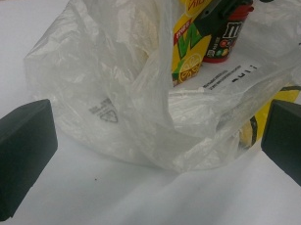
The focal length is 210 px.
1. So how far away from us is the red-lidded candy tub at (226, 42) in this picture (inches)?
I'd say 10.5 in.
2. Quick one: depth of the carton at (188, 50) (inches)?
Roughly 8.4 in.
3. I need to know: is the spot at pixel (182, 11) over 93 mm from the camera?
Yes
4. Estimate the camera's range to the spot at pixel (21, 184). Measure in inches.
About 2.6 in from the camera.
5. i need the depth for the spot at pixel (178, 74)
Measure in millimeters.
228 mm, roughly.
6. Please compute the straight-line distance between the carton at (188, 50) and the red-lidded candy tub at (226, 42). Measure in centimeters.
8.0 cm
